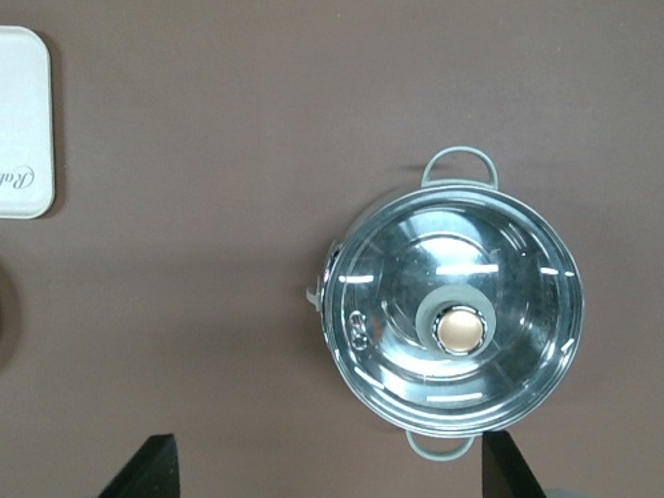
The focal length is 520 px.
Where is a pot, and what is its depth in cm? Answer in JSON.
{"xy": [452, 318], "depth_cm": 43.5}
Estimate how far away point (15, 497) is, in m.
0.669
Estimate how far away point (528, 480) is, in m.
0.118
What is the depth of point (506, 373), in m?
0.532
